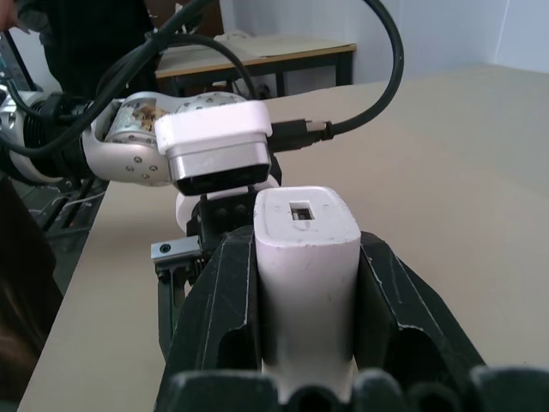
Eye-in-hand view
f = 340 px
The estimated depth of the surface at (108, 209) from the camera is 39 cm.
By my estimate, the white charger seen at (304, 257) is 7 cm from the camera.
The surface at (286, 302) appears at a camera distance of 7 cm.
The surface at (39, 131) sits 25 cm from the camera.
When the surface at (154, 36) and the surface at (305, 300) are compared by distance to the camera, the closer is the surface at (305, 300).
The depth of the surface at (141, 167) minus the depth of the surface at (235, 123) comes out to 10 cm.
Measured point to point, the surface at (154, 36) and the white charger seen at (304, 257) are 13 cm apart.
